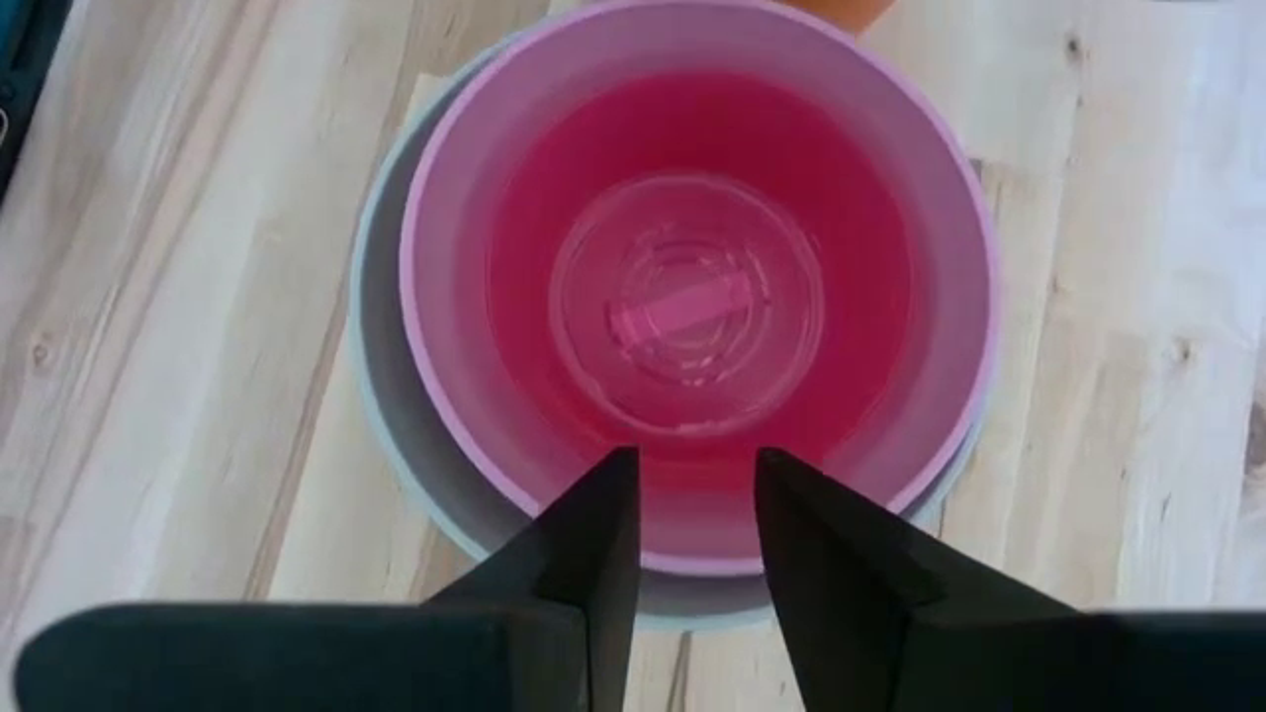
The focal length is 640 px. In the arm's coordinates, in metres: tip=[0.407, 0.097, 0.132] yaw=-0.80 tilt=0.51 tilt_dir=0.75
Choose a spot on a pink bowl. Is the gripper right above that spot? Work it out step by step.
Pink bowl: at (693, 260)
Going straight down, the gripper lands at: (671, 465)
Error right in the image ≈ 0.010 m
Error up in the image ≈ 0.071 m
Image right, in the arm's axes = (cos(yaw), sin(yaw)) = (cos(-0.80), sin(-0.80)) = (0.697, -0.717)
Image up, in the arm's axes = (-sin(yaw), cos(yaw)) = (0.717, 0.697)
Move = error right × image right + error up × image up = 0.010 × (0.697, -0.717) + 0.071 × (0.717, 0.697) = (0.058, 0.042) m
Goal = tip + move = (0.407, 0.097) + (0.058, 0.042) = (0.465, 0.139) m
Length of the move = √(0.058² + 0.042²) = 0.072 m
Lined up (within 0.02 m)? 0.072 ≥ 0.02, so no
